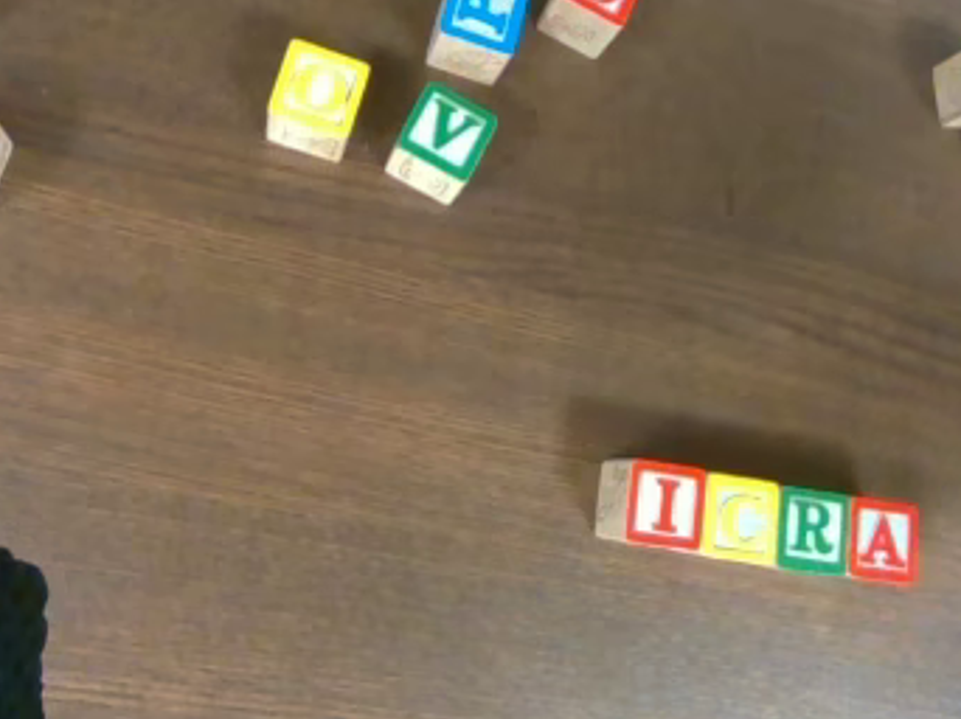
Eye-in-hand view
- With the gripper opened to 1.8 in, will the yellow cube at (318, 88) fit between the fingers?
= Yes.
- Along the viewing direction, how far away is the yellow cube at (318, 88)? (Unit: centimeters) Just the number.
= 32.9
